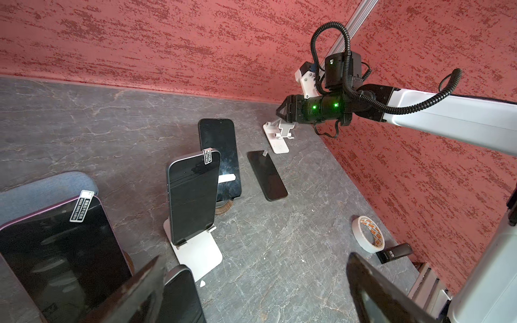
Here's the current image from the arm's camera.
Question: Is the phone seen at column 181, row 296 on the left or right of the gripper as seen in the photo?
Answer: The phone seen at column 181, row 296 lies to the gripper's left.

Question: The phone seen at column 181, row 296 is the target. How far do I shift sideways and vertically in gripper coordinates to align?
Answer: Go 65 millimeters left and 83 millimeters down.

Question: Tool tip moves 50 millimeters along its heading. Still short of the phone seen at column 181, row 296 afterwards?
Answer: no

